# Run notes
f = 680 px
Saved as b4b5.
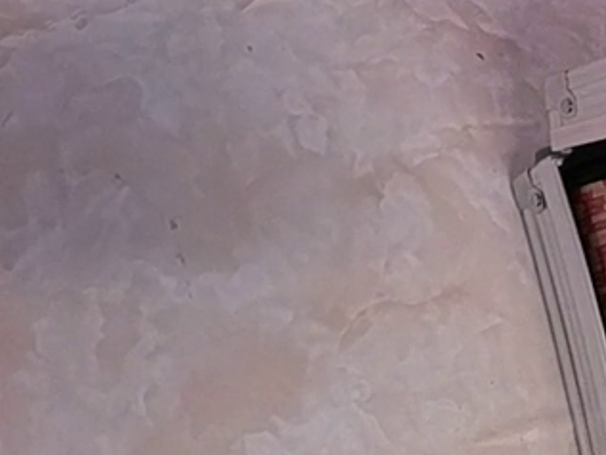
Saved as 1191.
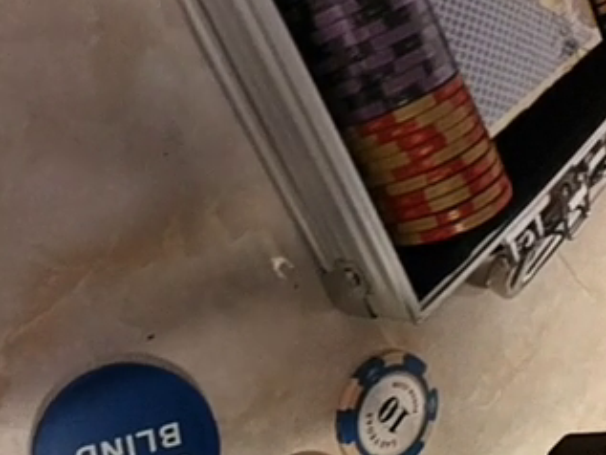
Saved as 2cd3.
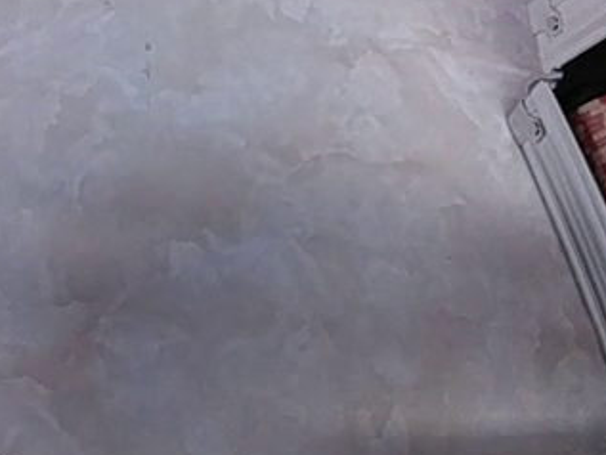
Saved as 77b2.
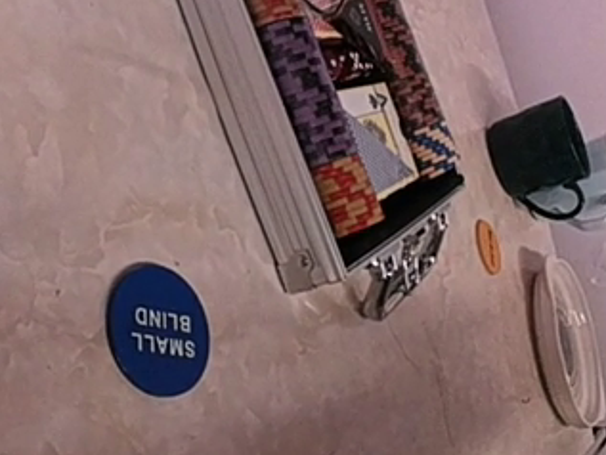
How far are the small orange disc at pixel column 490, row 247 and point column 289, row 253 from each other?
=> 12.5 inches.
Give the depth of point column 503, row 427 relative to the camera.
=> 19.8 inches.
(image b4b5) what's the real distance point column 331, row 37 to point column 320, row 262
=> 4.1 inches.
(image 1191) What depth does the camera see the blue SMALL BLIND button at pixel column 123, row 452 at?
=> 6.1 inches.
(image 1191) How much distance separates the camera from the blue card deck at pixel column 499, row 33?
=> 7.8 inches.
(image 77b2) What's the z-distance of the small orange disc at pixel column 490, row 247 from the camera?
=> 22.7 inches.
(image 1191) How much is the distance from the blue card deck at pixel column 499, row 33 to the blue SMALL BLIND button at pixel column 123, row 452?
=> 6.4 inches.
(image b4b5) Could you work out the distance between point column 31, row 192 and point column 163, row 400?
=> 3.7 inches.
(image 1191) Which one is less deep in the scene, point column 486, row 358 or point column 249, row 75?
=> Point column 249, row 75.
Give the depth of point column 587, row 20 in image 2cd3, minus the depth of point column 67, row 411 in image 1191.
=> 3.6 inches.
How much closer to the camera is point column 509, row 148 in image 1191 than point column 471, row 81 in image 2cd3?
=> 4.2 inches.
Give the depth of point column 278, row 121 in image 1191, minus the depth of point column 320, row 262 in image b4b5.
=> -4.2 inches.
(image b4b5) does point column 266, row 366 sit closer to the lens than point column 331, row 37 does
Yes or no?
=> Yes.
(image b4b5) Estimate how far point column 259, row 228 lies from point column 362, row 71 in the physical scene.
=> 3.5 inches.
